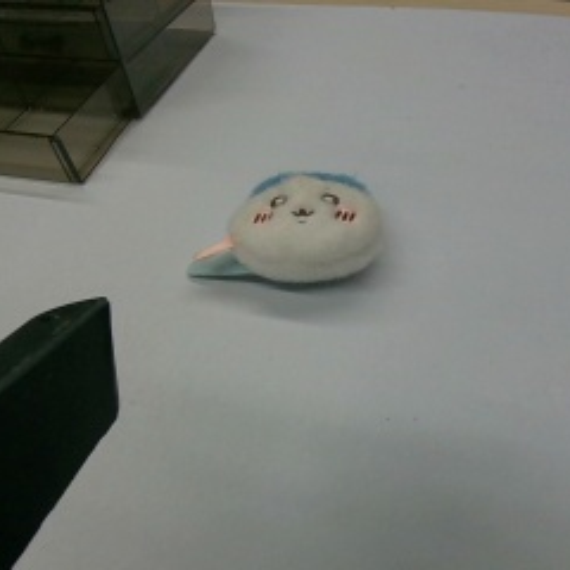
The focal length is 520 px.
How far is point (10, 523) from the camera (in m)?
0.065
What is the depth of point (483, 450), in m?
0.169
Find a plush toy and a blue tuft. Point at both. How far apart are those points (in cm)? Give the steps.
Plush toy: at (302, 238), depth ~ 19.7 cm
Blue tuft: at (324, 176), depth ~ 22.3 cm
Offset across the image ~ 3.0 cm
Depth offset = 22.3 - 19.7 = 2.6 cm
Total distance = sqrt(offset across the image**2 + depth offset**2) = sqrt(3.0**2 + 2.6**2) = 4.0 cm
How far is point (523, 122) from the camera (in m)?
0.297
